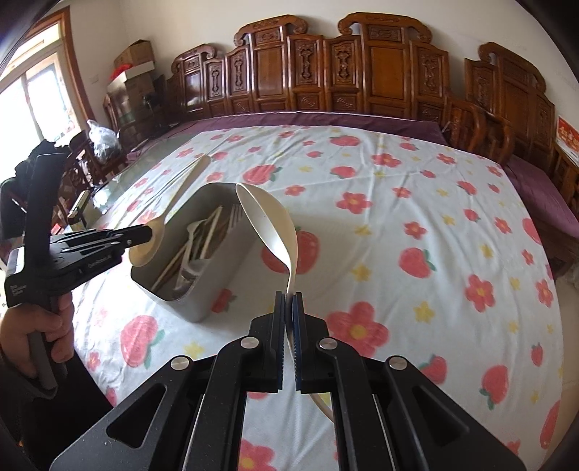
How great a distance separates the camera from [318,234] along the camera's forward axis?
12.48 inches

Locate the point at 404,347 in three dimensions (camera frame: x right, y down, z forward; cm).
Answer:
(12.2, 10.8, 19.3)

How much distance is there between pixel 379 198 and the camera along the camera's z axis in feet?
1.16

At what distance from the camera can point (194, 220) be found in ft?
1.16

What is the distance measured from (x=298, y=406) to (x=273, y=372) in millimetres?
152

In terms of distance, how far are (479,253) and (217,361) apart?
0.36m

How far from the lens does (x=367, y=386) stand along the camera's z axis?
5.5 centimetres

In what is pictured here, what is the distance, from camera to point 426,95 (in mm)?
806

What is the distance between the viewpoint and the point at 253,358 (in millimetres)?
74

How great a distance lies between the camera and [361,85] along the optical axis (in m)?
0.94

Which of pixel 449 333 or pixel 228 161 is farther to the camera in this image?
pixel 228 161

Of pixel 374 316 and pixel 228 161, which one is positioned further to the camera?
pixel 228 161

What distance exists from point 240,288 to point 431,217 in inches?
12.22

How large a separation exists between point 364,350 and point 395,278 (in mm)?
98

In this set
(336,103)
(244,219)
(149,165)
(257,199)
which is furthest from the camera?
(336,103)

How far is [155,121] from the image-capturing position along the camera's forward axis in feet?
4.69

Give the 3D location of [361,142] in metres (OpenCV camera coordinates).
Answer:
(0.188, -0.262, 0.510)

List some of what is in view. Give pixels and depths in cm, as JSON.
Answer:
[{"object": "ladle", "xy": [271, 228], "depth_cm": 14.4}, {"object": "grey bin", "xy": [203, 297], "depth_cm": 23.6}]
